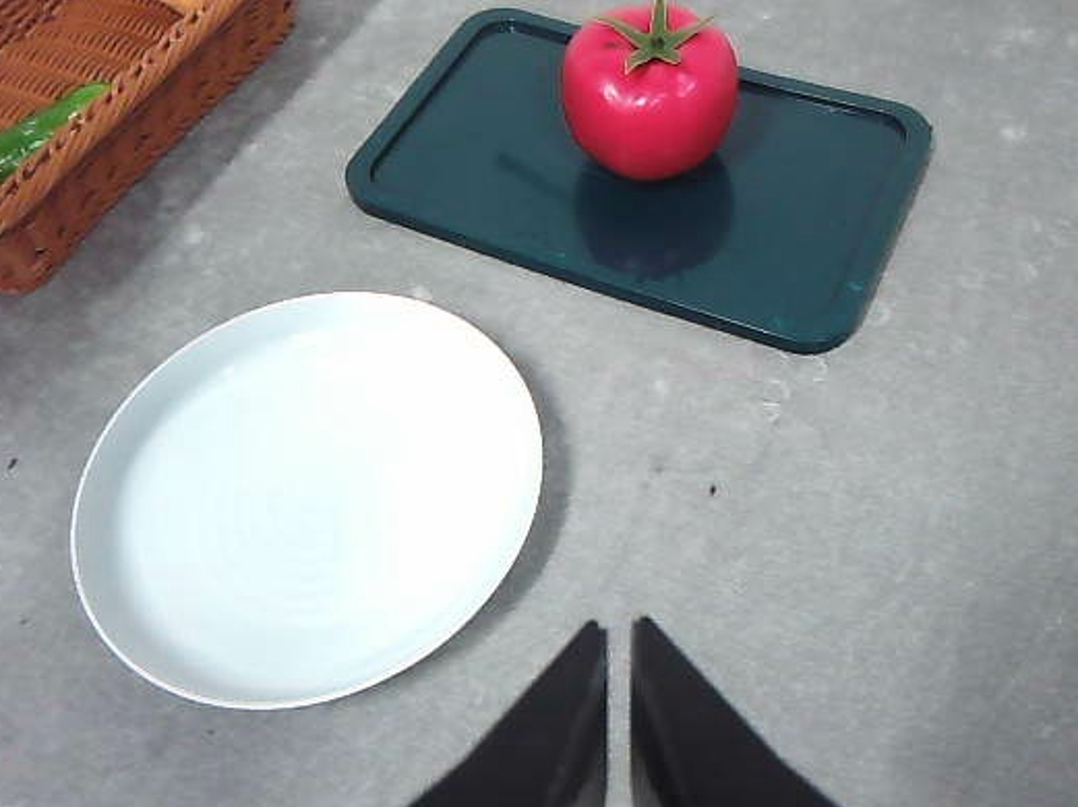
- Ranking the brown wicker basket and the white plate by distance from the camera, which comes out farther?
- the brown wicker basket
- Quick one: is the glossy red tomato under 20 cm wide? (Y/N)
- Y
- From this photo, how wide is the white plate? A rough figure will do.
- about 18 cm
- Camera distance of the dark green tray? A rough figure will do.
- about 45 cm
- What is the distance between the camera and the glossy red tomato? A rough figure will do.
- about 41 cm
